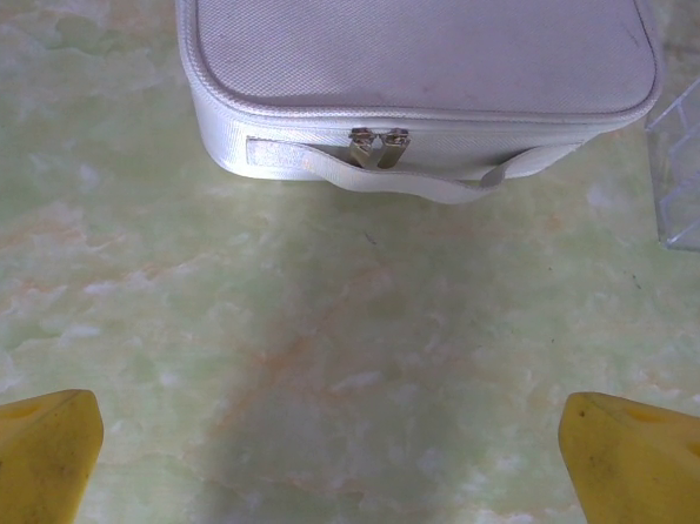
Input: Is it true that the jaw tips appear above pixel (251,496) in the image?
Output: Yep.
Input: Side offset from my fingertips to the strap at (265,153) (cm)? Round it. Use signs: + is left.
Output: +4
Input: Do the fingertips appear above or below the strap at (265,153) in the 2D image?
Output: Below.
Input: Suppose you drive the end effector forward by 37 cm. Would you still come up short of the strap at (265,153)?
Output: Nope.
